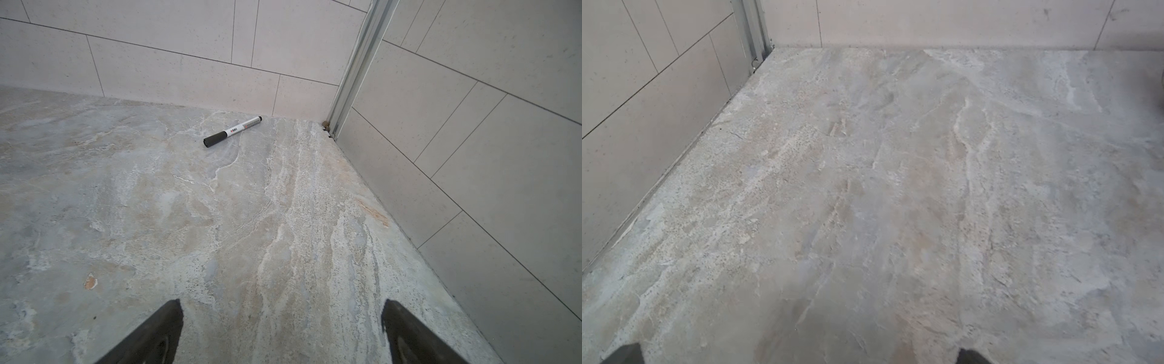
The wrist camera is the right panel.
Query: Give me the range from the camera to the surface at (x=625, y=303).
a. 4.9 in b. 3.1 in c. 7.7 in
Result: c. 7.7 in
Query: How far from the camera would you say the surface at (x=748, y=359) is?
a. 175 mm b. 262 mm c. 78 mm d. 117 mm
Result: a. 175 mm
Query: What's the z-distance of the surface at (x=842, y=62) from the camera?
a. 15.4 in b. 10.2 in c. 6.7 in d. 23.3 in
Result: a. 15.4 in
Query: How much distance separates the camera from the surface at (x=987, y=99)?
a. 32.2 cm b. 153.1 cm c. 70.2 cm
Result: a. 32.2 cm
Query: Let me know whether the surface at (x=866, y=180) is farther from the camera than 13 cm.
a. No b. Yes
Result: b. Yes
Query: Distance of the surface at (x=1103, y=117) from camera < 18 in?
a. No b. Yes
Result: b. Yes
